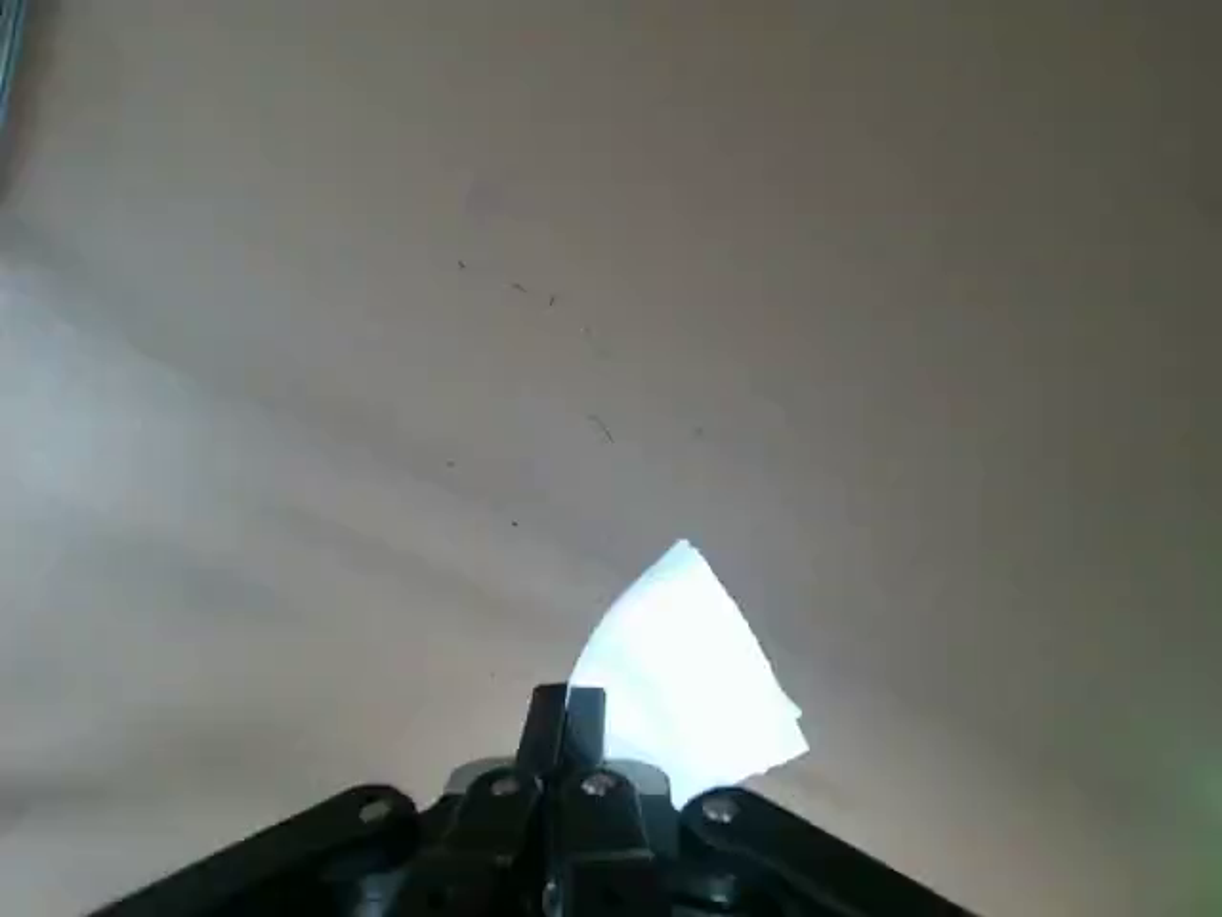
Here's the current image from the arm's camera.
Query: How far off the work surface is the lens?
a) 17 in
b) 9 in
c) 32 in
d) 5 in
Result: a
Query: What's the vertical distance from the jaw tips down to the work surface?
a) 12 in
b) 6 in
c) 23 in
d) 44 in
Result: a
